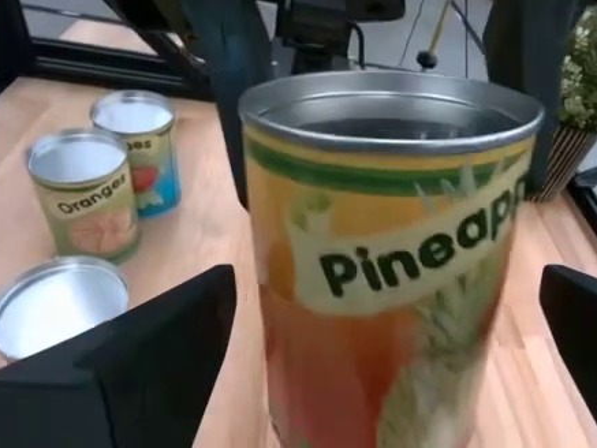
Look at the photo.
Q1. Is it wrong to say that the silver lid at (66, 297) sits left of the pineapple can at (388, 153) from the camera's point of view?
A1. No.

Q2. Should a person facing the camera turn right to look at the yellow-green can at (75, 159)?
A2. Yes.

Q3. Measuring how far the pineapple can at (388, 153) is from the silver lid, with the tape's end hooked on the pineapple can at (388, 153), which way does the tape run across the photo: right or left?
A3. Left.

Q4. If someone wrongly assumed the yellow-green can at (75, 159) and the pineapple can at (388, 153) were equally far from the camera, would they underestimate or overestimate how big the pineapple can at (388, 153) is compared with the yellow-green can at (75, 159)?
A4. Overestimate.

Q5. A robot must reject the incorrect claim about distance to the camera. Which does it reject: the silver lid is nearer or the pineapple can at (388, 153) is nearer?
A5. The silver lid is nearer.

